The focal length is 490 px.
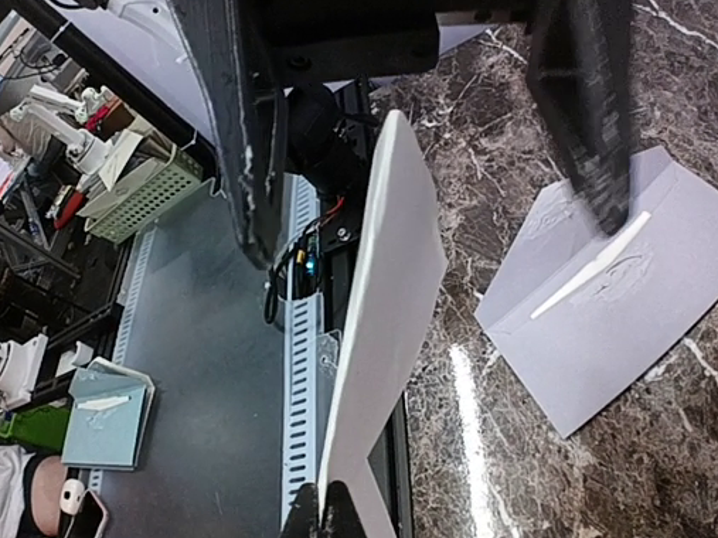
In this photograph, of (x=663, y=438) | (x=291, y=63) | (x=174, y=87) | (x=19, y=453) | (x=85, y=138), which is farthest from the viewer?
(x=85, y=138)

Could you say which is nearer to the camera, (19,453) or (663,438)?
(663,438)

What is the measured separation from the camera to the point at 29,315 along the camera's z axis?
244.0 cm

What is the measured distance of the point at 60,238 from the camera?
10.305ft

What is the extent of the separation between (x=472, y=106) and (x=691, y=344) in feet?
1.154

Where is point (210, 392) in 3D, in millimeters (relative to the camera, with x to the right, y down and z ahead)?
(-169, 143, 528)

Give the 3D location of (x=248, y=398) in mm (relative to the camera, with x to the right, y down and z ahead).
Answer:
(-114, 136, 487)

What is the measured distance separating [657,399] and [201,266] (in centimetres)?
58.5

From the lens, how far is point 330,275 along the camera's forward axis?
51.4 centimetres

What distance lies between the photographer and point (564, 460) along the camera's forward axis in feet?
0.968

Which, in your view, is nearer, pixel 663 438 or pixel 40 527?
pixel 663 438

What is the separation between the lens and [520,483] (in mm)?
303

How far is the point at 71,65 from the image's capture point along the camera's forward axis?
0.754 metres

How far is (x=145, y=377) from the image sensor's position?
58.7 cm

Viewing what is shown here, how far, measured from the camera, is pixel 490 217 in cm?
43.4

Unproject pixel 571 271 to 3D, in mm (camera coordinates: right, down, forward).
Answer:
(167, 2, 358)

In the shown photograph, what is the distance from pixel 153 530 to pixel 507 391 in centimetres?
41.6

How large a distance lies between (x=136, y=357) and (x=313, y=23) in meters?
0.649

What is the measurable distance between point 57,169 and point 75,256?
0.755m

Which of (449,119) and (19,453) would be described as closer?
(449,119)

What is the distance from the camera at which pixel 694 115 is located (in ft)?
1.149

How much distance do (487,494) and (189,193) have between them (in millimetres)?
706

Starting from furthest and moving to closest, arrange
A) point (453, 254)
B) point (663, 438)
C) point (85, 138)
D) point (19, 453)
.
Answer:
point (85, 138) → point (19, 453) → point (453, 254) → point (663, 438)
